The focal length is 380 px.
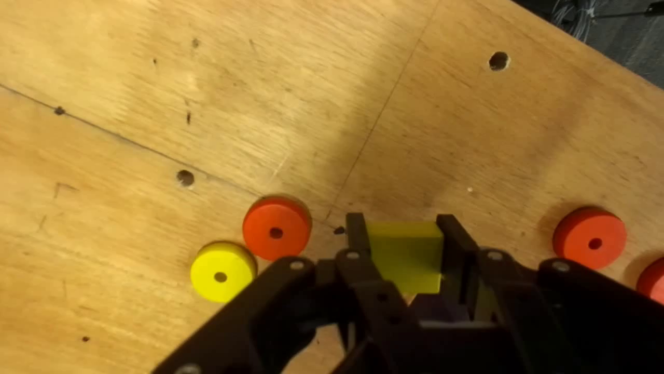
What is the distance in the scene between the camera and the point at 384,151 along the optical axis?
0.194m

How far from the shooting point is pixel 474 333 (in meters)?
0.095

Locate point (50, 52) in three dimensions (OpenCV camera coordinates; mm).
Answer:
(-131, -63, 176)

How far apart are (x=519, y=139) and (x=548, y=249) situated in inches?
2.71

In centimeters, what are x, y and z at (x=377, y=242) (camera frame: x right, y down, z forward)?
(1.8, 2.2, 15.3)

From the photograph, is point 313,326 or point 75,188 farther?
point 75,188

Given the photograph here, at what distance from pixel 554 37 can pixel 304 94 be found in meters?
0.119

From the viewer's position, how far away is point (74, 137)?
19.1cm

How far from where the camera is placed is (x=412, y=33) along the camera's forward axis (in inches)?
6.85

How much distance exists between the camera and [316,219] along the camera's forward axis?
0.207m

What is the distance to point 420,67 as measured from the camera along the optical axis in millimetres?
179

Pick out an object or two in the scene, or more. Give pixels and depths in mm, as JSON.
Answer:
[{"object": "holed round yellow disc", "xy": [223, 263], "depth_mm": 207}, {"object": "holed round orange-red disc", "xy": [265, 228], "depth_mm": 199}, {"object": "small bright yellow rectangular block", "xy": [405, 254], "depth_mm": 153}, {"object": "pale wooden tabletop", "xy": [129, 62], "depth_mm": 178}]

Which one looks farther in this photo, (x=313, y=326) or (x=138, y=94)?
(x=138, y=94)

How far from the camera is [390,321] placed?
8.9 cm

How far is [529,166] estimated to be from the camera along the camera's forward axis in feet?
0.649

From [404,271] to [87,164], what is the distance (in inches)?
6.58

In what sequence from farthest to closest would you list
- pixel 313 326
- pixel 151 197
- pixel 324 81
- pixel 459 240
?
pixel 151 197, pixel 324 81, pixel 459 240, pixel 313 326

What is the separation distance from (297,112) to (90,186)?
11.7cm
